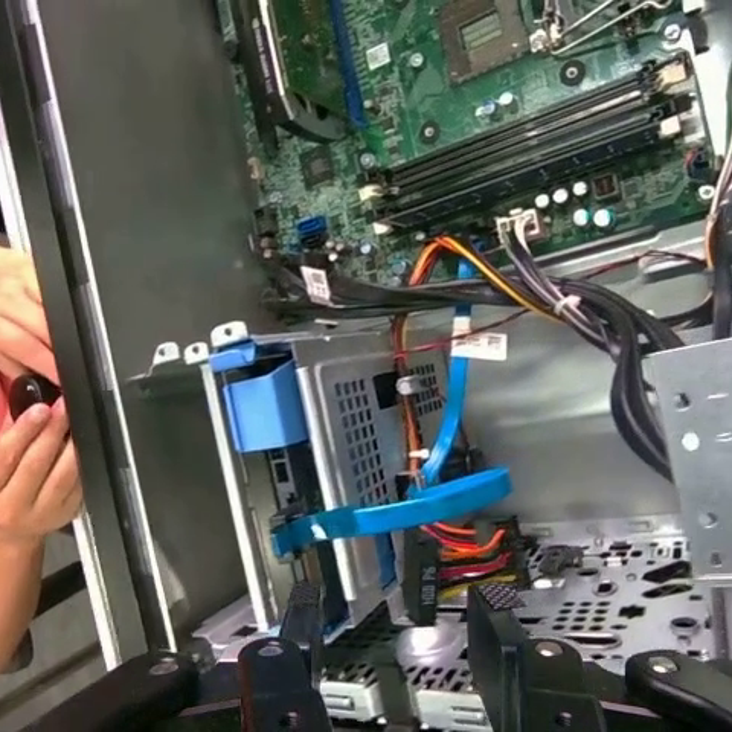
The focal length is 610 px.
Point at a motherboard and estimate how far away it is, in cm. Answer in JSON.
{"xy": [409, 121], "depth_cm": 33.1}
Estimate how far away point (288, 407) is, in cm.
22.3
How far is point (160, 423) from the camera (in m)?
0.281
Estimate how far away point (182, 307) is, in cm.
30.0
